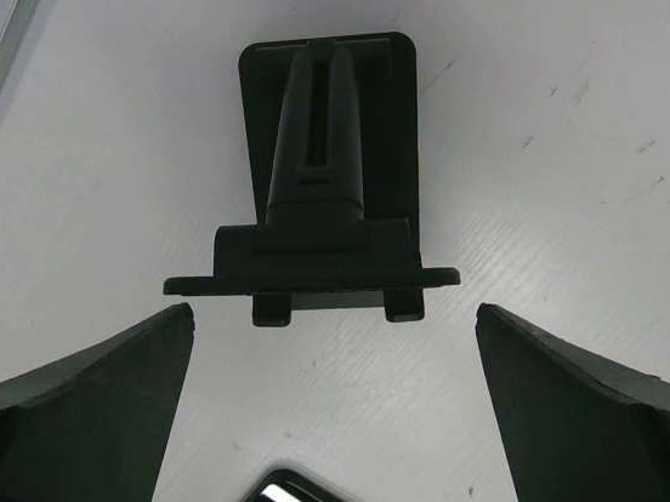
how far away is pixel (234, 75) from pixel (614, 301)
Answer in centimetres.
Best guess: 19.5 cm.
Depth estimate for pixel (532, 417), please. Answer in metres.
Depth: 0.106 m.
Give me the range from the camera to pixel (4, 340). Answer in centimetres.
24.6 cm from the camera.
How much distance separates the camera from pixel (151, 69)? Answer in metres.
Approximately 0.200 m.
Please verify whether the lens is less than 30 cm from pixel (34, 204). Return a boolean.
True
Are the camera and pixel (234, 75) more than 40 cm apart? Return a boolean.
False
